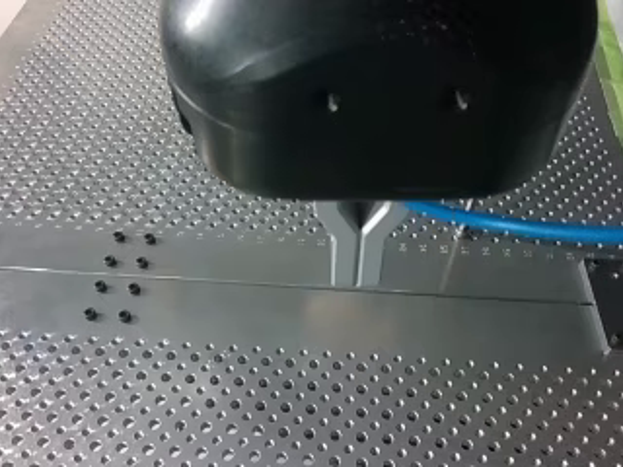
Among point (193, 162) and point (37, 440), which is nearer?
point (37, 440)

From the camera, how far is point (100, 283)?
0.539 m

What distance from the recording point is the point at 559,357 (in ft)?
1.634

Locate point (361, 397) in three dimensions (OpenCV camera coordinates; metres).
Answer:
(0.040, 0.132, 0.471)

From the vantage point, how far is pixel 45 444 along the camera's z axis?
44.6cm

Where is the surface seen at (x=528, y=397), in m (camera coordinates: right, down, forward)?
(0.174, 0.132, 0.473)

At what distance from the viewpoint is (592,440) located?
1.477ft

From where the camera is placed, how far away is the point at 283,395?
0.471 m

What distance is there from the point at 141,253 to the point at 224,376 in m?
0.158

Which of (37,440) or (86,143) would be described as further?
(86,143)

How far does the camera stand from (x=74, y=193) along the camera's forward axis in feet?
2.027

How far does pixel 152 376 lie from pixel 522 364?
30.6cm

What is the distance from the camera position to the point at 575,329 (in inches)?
20.32

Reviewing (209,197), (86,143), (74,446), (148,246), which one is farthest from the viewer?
(86,143)

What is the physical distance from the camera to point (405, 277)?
0.552 meters

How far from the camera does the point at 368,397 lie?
471 mm

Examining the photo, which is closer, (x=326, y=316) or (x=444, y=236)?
(x=326, y=316)

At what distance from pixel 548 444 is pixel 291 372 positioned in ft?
0.674

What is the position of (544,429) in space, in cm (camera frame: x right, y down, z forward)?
(18.0, 15.2, 45.6)

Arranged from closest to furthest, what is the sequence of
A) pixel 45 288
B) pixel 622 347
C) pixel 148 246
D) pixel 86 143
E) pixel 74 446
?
pixel 74 446
pixel 622 347
pixel 45 288
pixel 148 246
pixel 86 143

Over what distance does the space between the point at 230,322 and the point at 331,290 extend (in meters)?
0.096

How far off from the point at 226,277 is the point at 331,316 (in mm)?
106

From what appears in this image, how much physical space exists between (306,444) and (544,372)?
20.6 centimetres
